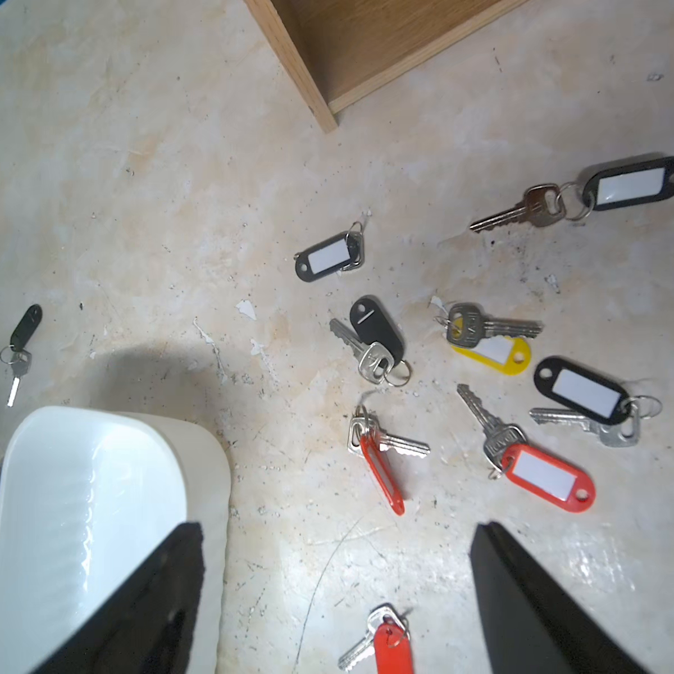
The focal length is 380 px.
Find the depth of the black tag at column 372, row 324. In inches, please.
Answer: 10 inches from the camera.
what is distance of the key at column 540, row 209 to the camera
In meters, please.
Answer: Looks like 0.23 meters.
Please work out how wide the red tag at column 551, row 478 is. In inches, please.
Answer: About 1 inch across.
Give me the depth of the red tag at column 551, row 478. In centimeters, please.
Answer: 21 centimeters from the camera.
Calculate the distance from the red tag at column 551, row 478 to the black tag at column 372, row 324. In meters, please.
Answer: Somewhere around 0.13 meters.
